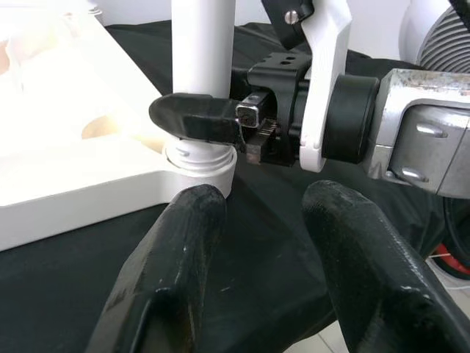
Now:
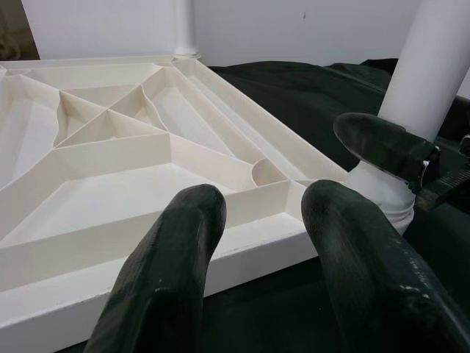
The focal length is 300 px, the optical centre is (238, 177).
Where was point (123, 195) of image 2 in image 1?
out of view
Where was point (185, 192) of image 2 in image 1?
on the gripper
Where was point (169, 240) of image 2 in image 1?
on the gripper
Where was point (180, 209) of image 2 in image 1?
on the gripper
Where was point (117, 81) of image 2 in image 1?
out of view
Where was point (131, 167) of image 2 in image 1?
out of view
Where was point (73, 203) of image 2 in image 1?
out of view
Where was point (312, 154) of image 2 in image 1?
hidden
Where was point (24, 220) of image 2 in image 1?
out of view
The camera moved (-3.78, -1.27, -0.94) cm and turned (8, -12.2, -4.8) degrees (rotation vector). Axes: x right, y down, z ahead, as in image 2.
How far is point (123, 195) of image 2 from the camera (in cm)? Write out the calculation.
In image 1: out of view, so can't triangulate
Depth by eye ≈ 25.6 cm
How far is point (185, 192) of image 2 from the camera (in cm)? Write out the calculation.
In image 1: it moves with the camera, so can't triangulate
Depth by eye ≈ 9.1 cm
